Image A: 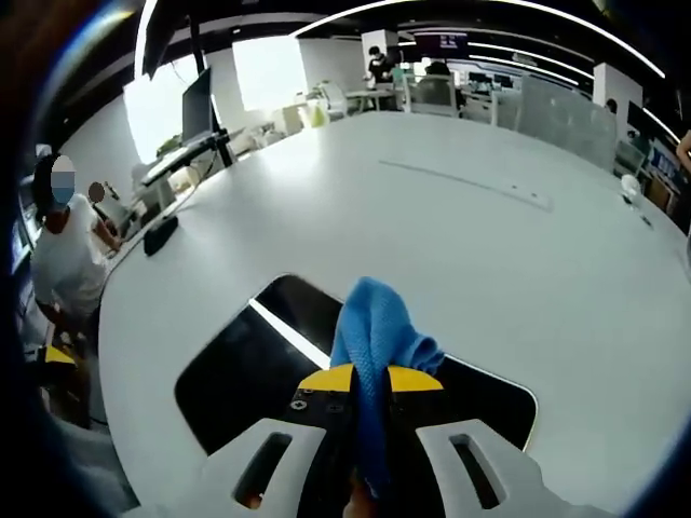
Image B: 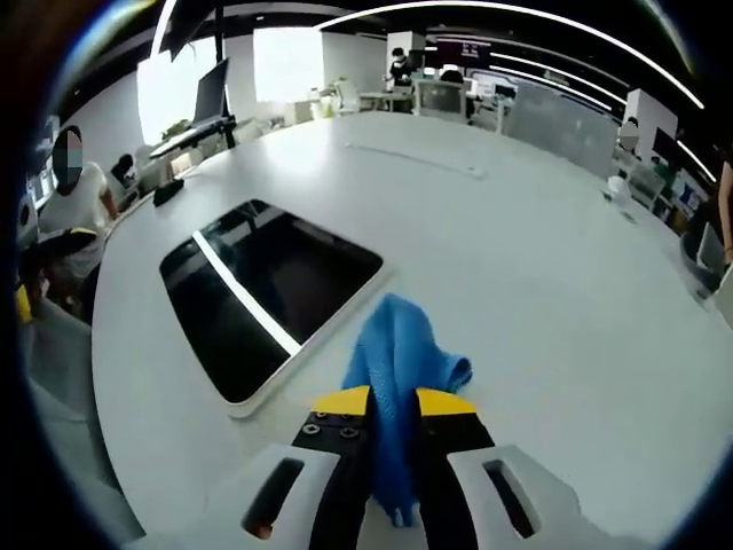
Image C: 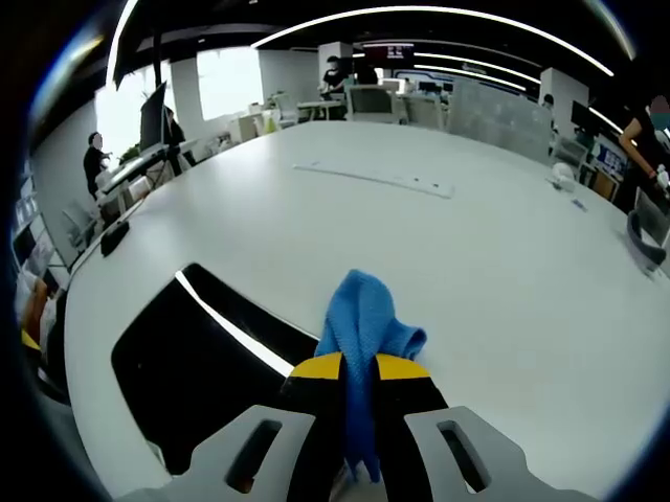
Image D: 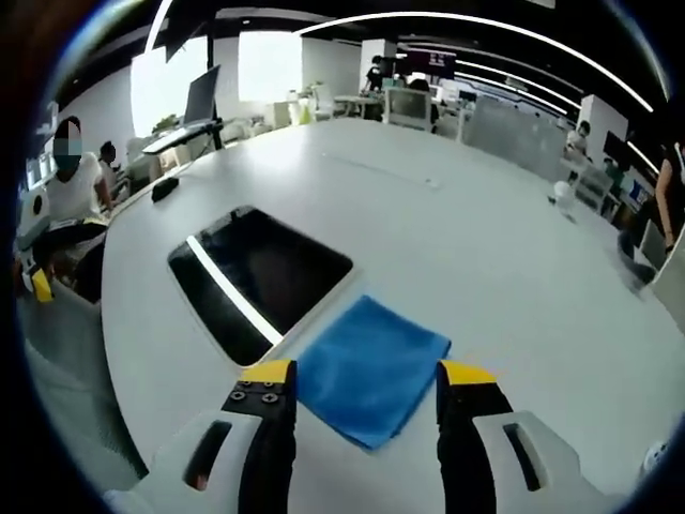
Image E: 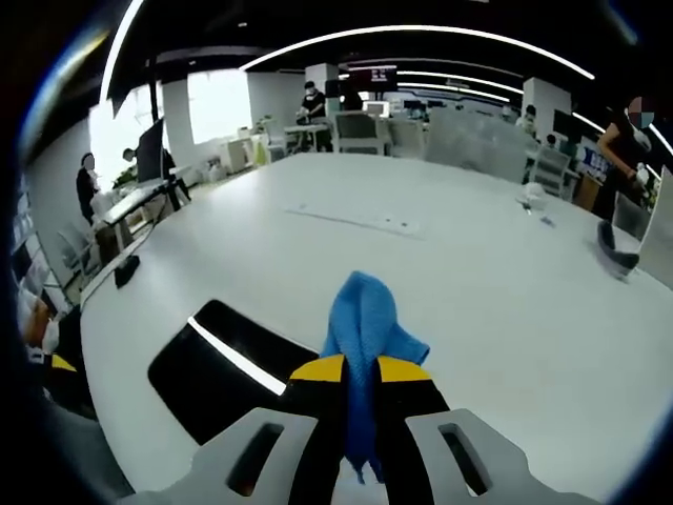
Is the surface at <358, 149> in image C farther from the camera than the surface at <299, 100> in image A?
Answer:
no
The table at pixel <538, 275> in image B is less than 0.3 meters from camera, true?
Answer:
yes
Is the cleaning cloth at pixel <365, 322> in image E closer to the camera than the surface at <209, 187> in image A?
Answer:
yes
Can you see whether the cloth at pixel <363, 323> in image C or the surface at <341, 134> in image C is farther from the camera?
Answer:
the surface at <341, 134> in image C
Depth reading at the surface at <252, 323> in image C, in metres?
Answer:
around 0.147 meters
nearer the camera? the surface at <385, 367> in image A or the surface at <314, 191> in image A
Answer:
the surface at <385, 367> in image A
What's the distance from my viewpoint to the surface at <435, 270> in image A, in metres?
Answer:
around 0.184 meters
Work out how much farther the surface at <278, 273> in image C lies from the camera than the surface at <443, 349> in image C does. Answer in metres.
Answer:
around 0.060 meters
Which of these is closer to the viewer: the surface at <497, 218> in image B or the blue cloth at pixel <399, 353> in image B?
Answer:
the blue cloth at pixel <399, 353> in image B
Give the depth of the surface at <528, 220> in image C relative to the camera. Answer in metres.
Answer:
around 0.249 meters
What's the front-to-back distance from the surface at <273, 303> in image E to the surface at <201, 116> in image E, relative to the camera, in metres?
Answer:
around 2.979 meters
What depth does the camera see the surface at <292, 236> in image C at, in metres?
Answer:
around 0.228 meters
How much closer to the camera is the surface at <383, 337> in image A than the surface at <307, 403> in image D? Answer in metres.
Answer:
0.023 meters
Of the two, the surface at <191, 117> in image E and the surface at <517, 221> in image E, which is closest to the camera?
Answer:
the surface at <517, 221> in image E
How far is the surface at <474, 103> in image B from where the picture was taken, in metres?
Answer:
around 1.609 meters
